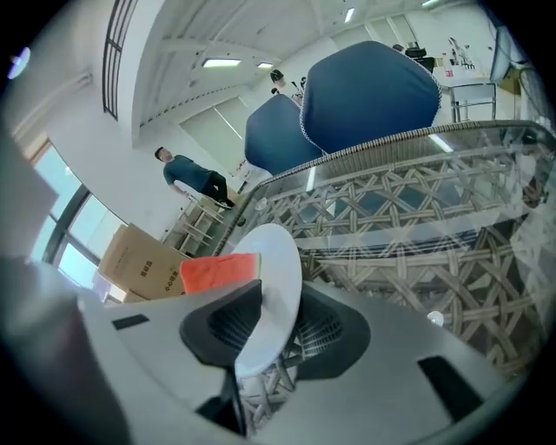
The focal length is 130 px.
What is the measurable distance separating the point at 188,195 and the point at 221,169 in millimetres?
1664

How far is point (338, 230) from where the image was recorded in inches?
5.28

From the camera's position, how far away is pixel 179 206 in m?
2.44

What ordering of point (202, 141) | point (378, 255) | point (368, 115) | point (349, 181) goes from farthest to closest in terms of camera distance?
point (202, 141) → point (368, 115) → point (349, 181) → point (378, 255)

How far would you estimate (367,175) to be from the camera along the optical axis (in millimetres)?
146

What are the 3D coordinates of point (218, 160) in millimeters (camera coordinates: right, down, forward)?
(-1677, -1670, 3335)

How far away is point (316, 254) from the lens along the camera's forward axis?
13.8 cm

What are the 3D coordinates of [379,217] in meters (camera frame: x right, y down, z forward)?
(0.100, -0.002, 0.111)

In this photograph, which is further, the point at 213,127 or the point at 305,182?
the point at 213,127

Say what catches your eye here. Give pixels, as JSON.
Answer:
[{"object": "plate", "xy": [275, 257]}]

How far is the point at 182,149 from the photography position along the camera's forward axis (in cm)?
254.6

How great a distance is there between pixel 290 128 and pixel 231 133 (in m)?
4.39

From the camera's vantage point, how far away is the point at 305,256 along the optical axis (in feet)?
0.47

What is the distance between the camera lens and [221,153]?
344.7 centimetres

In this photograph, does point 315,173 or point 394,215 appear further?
point 315,173

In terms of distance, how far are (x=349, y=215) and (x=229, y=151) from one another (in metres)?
4.41

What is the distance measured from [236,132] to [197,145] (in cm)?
171.0

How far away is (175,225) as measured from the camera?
67.98 inches
